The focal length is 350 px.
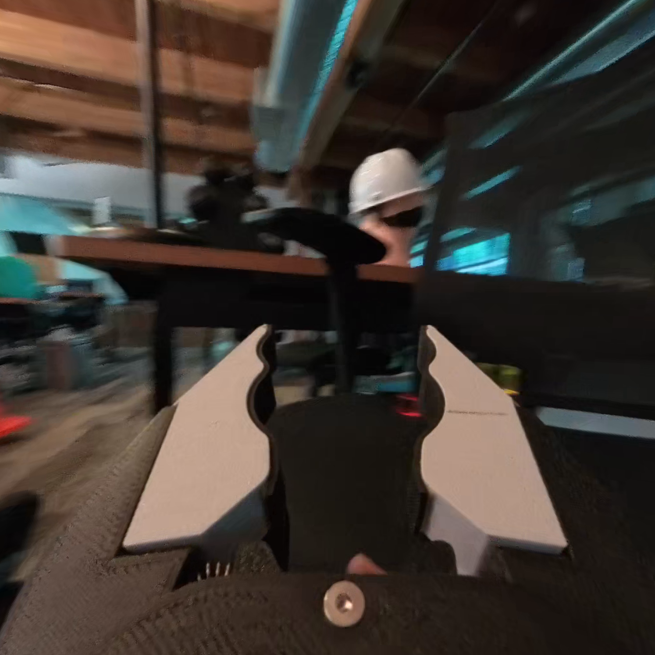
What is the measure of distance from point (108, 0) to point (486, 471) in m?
4.969

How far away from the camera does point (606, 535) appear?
0.184ft

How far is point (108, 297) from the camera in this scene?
462.3cm

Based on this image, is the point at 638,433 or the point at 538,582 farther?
the point at 638,433

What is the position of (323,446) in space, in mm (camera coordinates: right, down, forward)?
(-2, 114, 326)

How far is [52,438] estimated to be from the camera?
1.698 metres

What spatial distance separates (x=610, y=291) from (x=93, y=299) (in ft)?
16.106

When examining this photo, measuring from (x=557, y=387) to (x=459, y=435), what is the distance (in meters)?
0.562

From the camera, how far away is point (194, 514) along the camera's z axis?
0.065 meters

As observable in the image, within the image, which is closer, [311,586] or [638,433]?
[311,586]

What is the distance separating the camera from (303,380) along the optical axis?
11.660 feet

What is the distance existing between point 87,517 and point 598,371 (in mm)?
616

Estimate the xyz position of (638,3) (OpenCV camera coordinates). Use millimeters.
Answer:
(2214, -2265, 2585)

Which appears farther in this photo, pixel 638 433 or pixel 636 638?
pixel 638 433

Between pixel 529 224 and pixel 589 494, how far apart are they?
621 mm

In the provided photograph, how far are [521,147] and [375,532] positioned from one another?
0.675m

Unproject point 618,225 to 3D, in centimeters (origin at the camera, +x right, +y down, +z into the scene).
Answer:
(42.5, -14.6, 50.3)

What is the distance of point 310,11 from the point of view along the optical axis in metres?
2.577

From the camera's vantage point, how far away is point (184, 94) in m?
4.292

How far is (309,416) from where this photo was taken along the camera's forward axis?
39.6 cm

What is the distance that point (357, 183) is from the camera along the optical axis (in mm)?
1064
